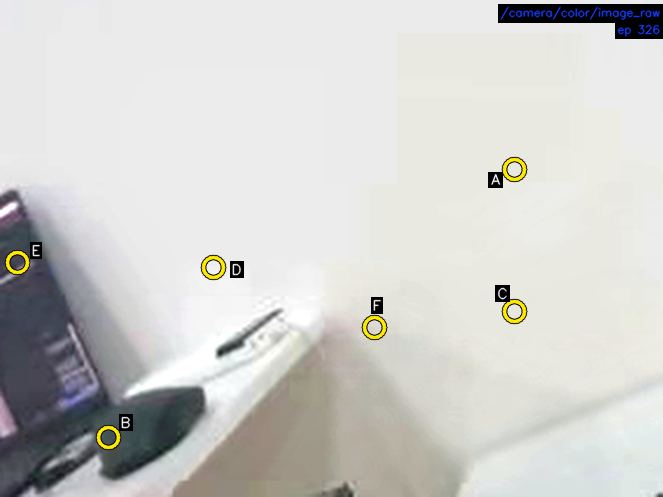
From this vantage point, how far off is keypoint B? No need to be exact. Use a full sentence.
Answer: The camera sees keypoint B at a depth of 57cm.
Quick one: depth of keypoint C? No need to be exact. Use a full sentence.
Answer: The camera is separated from keypoint C by 72cm.
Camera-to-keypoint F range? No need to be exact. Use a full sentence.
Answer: Keypoint F lies at roughly 77cm from the camera.
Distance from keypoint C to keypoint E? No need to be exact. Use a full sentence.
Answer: The direct distance between keypoint E and keypoint C works out to 51cm.
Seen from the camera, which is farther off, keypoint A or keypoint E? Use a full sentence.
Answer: Ranking keypoint A and keypoint E by depth, the farther comes out as keypoint E.
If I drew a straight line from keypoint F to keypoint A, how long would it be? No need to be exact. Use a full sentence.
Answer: Going straight from keypoint F to keypoint A covers 21cm.
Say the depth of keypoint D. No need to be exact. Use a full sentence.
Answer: The estimated depth of keypoint D from the camera is 81cm.
